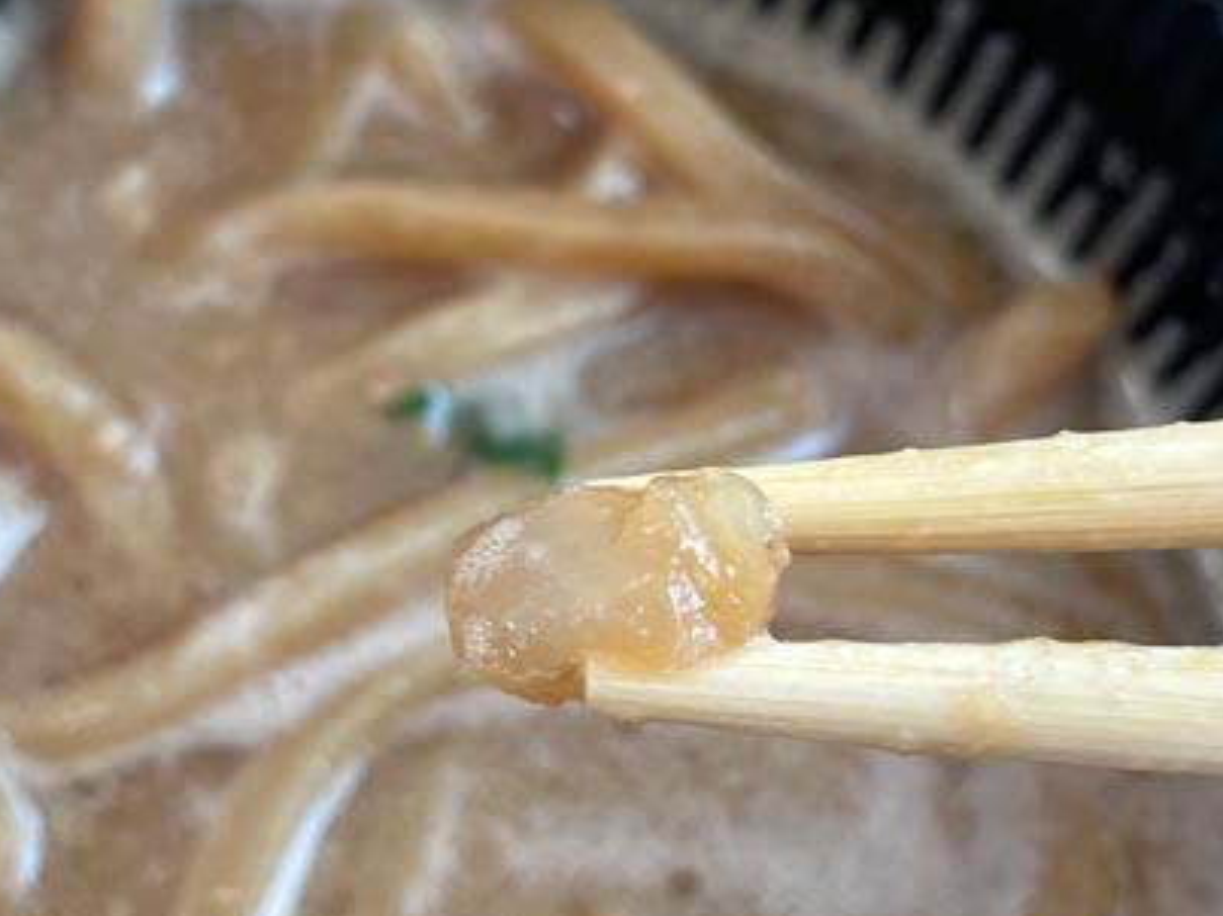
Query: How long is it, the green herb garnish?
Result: 1.4 cm
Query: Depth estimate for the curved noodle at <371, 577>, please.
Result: 22.8 cm
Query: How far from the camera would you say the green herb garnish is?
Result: 23.8 cm
